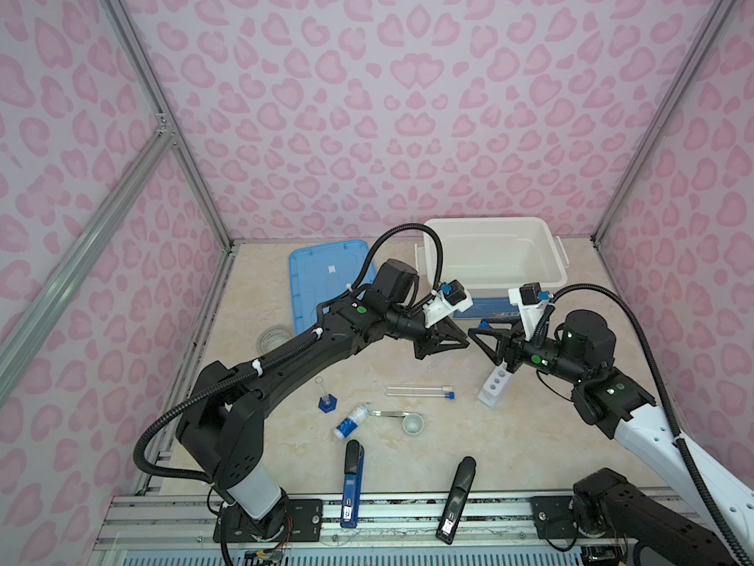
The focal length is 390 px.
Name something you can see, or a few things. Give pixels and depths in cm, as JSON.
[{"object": "small white round cup", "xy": [413, 424], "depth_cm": 85.6}, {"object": "blue black stapler", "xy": [353, 468], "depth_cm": 76.6}, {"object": "aluminium base rail", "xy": [491, 522], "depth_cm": 75.3}, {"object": "blue hexagonal cap needle", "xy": [326, 403], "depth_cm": 89.4}, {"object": "aluminium diagonal frame bar", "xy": [162, 142], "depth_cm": 89.1}]
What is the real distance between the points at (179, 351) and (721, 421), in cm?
127.1
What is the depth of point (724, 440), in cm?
80.8
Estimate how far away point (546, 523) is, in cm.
74.3
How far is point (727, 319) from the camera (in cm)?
81.1
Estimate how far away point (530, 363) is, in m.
0.657
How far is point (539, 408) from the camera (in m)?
0.886
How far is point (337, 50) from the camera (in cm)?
85.8
